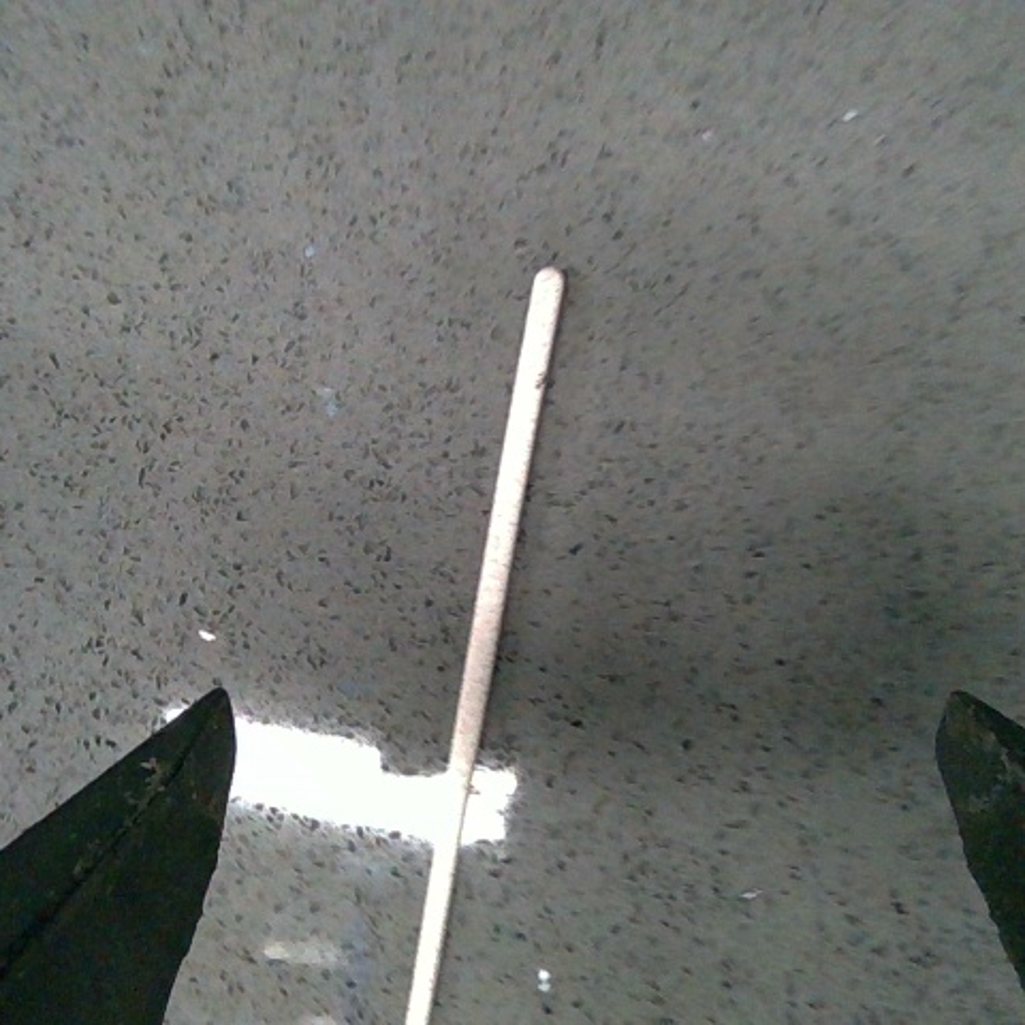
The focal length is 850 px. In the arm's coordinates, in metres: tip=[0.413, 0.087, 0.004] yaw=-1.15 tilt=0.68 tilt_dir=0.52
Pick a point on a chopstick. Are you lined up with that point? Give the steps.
Chopstick: pixel (496, 601)
Going straight down, the gripper lands at: (563, 682)
Gap right in the picture: about -0.017 m
Gap up in the picture: about 0.019 m
Picture right, in the arm's axes = (cos(yaw), sin(yaw)) = (cos(-1.15), sin(-1.15)) = (0.408, -0.913)
Picture up, in the arm's axes = (-sin(yaw), cos(yaw)) = (0.913, 0.408)
Move = gap right * picture right + gap up * picture up = -0.017 * (0.408, -0.913) + 0.019 * (0.913, 0.408) = (0.010, 0.023) m
Goal = tip + move = (0.413, 0.087) + (0.010, 0.023) = (0.423, 0.110) m
Distance to move = sqrt(0.010^2 + 0.023^2) = 0.025 m
Lined up (within 0.02 m)? 0.025 >= 0.02, so no
